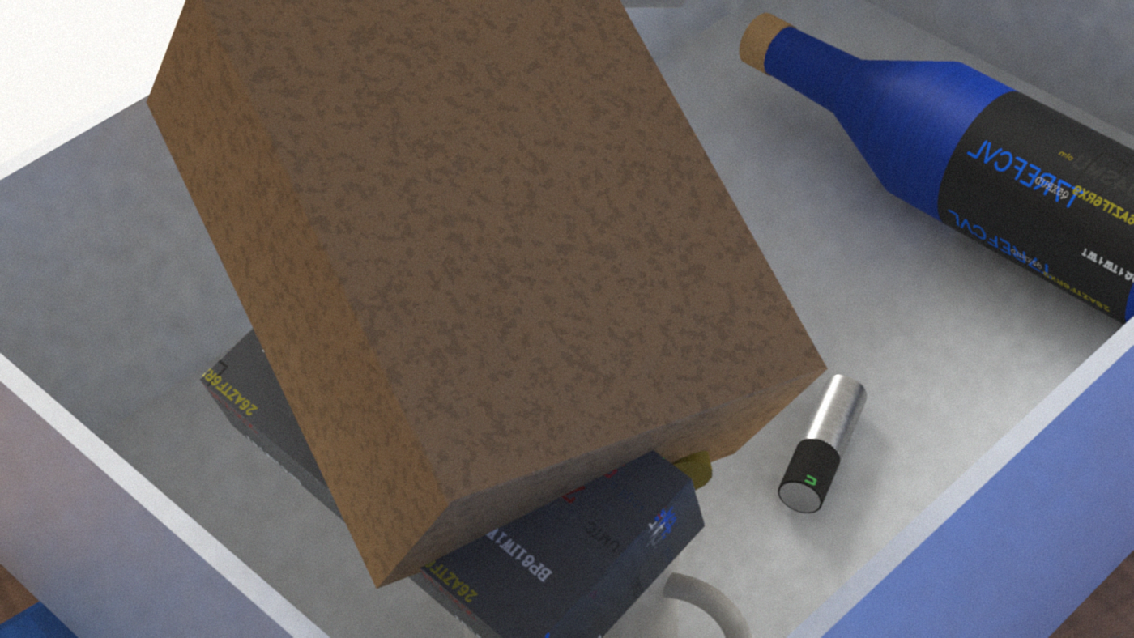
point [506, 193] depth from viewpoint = 27.7 inches.
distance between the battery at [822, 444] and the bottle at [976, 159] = 6.9 inches.
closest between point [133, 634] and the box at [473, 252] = The box at [473, 252].
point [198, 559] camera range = 26.7 inches.
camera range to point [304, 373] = 27.6 inches.
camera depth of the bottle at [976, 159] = 38.1 inches.
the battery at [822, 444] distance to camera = 35.3 inches.
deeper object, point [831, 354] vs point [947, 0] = Point [947, 0].
